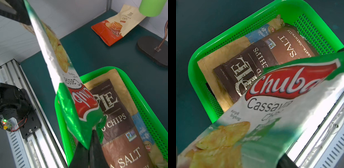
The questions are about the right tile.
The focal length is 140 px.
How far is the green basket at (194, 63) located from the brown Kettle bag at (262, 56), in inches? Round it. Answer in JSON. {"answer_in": 7}
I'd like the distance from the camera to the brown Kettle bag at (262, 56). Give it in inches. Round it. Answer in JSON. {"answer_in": 13}
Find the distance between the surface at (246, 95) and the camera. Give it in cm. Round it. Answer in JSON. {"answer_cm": 15}
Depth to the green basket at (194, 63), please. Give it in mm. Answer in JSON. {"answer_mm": 319}
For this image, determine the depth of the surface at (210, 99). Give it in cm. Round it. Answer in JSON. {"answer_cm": 32}
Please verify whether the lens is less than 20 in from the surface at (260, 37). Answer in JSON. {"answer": true}
